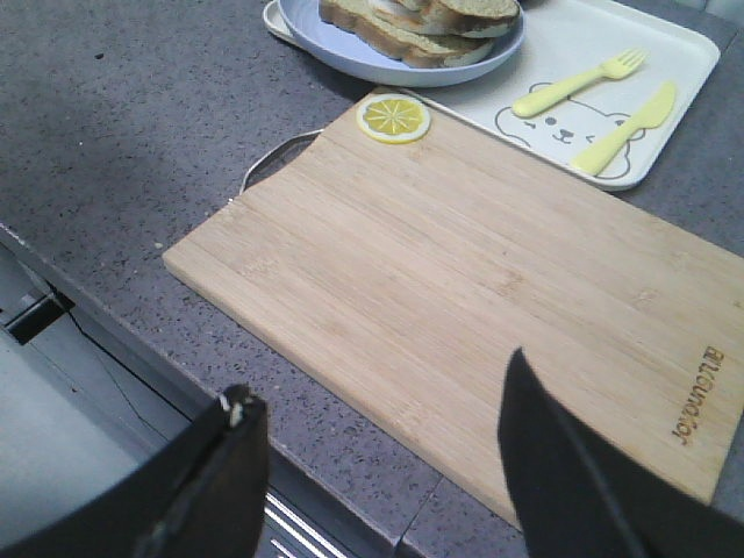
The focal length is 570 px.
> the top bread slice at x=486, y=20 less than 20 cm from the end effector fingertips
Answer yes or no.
no
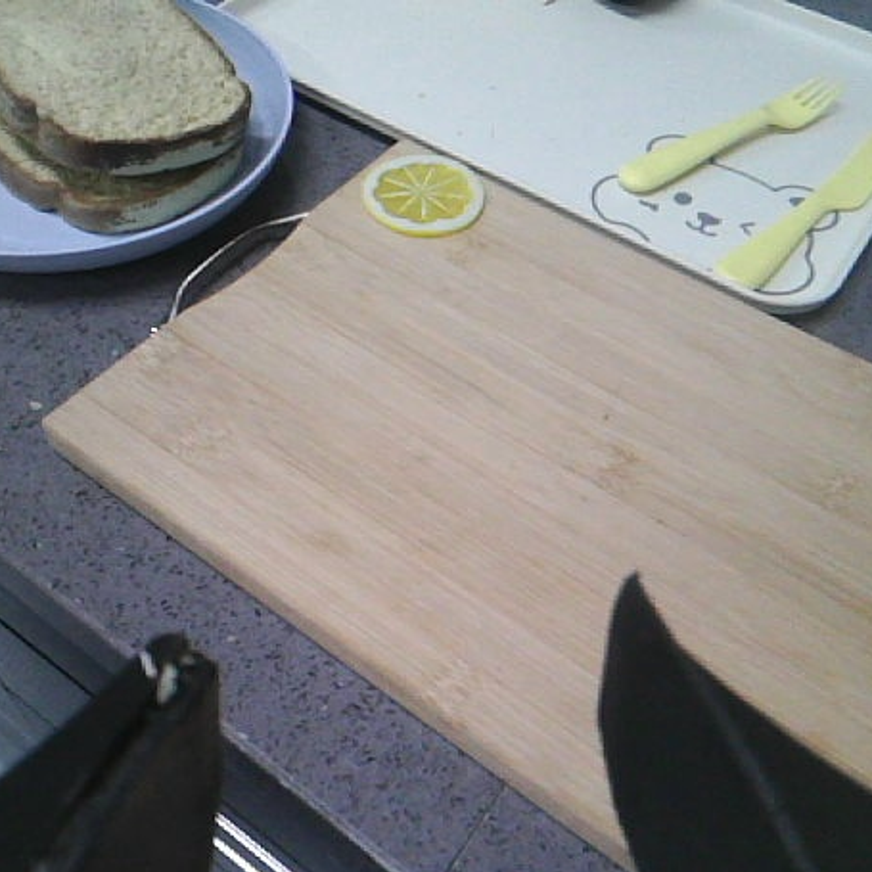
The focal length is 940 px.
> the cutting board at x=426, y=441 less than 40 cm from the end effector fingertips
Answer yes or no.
yes
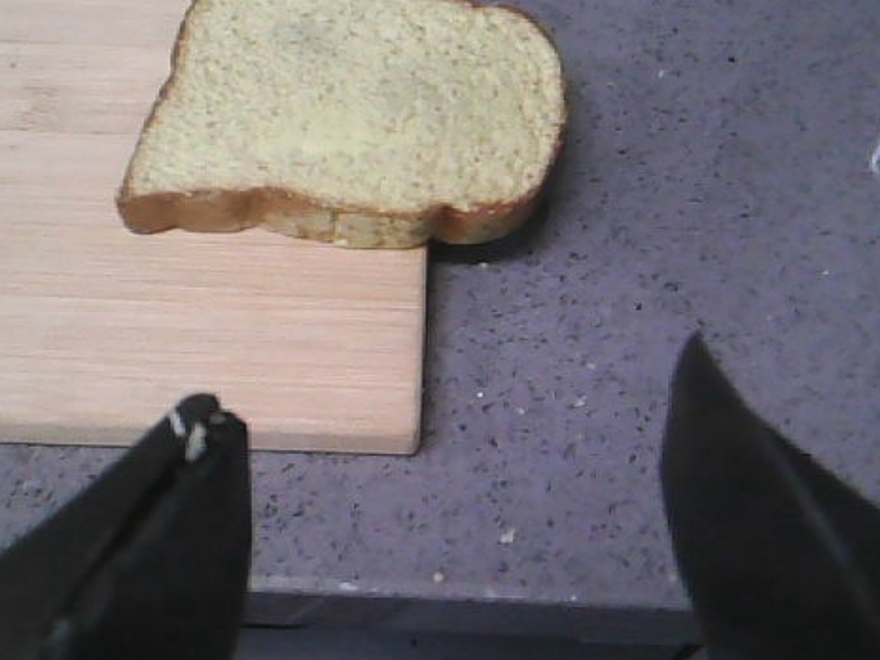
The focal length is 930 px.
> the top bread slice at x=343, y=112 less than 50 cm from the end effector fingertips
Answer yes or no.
yes
